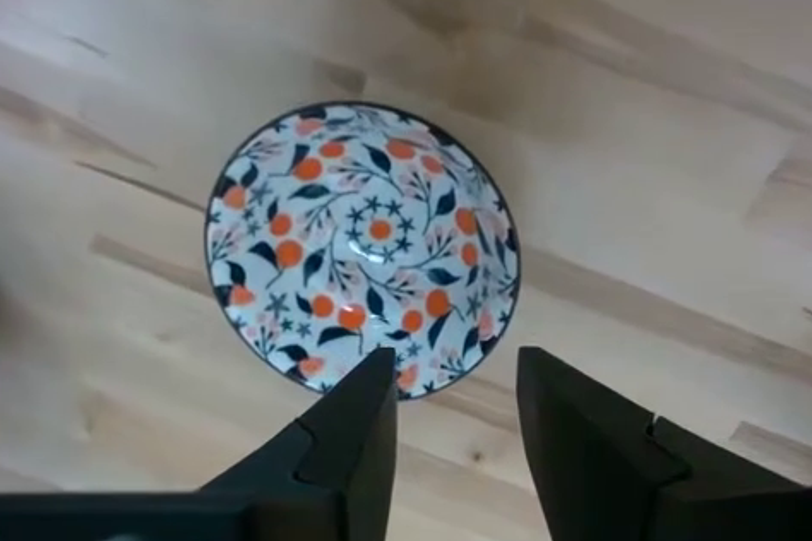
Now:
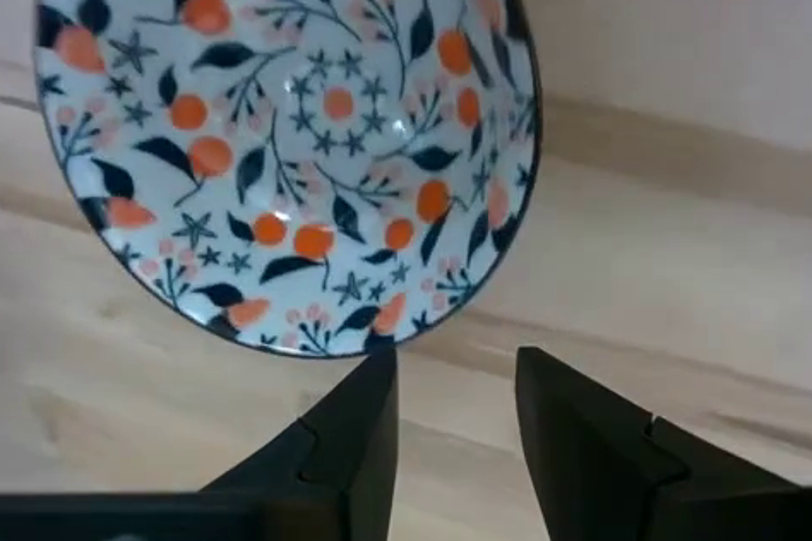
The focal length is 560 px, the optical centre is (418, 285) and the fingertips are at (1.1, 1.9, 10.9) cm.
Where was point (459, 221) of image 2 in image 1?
[457, 325]
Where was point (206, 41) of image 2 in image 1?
[302, 184]
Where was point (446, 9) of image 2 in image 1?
[465, 199]
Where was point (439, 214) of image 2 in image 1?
[442, 314]
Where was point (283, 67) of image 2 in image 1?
[347, 202]
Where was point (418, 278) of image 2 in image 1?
[427, 356]
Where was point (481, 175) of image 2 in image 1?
[474, 301]
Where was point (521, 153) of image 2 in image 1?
[504, 303]
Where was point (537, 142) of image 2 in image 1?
[514, 300]
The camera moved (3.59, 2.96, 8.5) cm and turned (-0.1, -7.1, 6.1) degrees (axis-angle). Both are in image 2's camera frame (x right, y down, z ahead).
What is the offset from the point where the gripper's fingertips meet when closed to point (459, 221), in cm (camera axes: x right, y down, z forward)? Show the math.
Same point in image 1: (457, 325)
Lens distortion: small
Corrected for the turn = (457, 325) rotated by (0.1, 7.1, -6.1) degrees = (532, 317)
Disparity in y = 317 - 221 = 96 px
Pixels from centre = 317 - 285 = 32 px
Depth = (focal length × move down - pixels from centre × move ahead) / disparity = (560 × 2.96 - 32 × 8.5) / 96 = (1657.6 - 272) / 96 = 1385.6 / 96 = 14.4 cm
Right of the camera = (x - centre x) × depth / focal length = (459 - 418) × 14.4 / 560 = 1.1 cm
Down from the camera = (y - centre y) × depth / focal length = (221 - 285) × 14.4 / 560 = -1.6 cm
Offset = (right, down, depth) - fingertips = (1.1, -1.6, 14.4) - (1.1, 1.9, 10.9) = (0.0, -3.5, 3.5) cm
Between the fingers? no
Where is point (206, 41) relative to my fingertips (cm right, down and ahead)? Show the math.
Same point in image 1: (302, 184)
Lens distortion: small
Corrected for the turn = (302, 184) rotated by (0.1, 7.1, -6.1) degrees = (363, 194)
Disparity in x = 363 - 206 = 157 px
Pixels from centre = 363 - 418 = -55 px
Depth = (focal length × move right - pixels from centre × move ahead) / disparity = (560 × 3.59 - (-55) × 8.5) / 157 = (2010.4 - (-467.5)) / 157 = 2477.9 / 157 = 15.8 cm
Right of the camera = (x - centre x) × depth / focal length = (206 - 418) × 15.8 / 560 = -6.0 cm
Down from the camera = (y - centre y) × depth / focal length = (41 - 285) × 15.8 / 560 = -6.9 cm
Offset = (right, down, depth) - fingertips = (-6.0, -6.9, 15.8) - (1.1, 1.9, 10.9) = (-7.1, -8.8, 4.9) cm
Between the fingers? no
